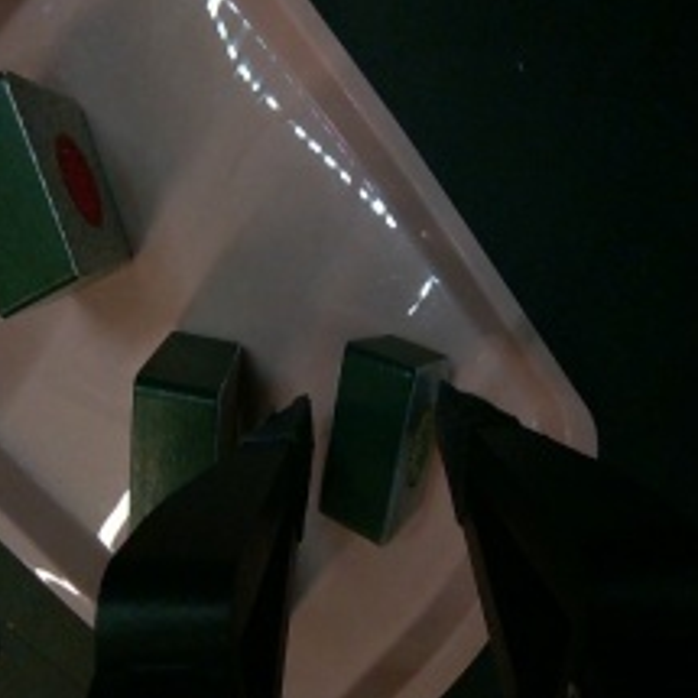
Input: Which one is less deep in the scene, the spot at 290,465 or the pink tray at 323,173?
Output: spot at 290,465
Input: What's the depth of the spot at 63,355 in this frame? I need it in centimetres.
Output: 16.3
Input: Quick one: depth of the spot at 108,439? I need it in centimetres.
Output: 16.7
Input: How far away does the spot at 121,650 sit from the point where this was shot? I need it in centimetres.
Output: 6.9
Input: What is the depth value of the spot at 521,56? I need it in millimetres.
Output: 165
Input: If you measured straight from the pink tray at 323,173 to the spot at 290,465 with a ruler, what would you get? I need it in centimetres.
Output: 8.0
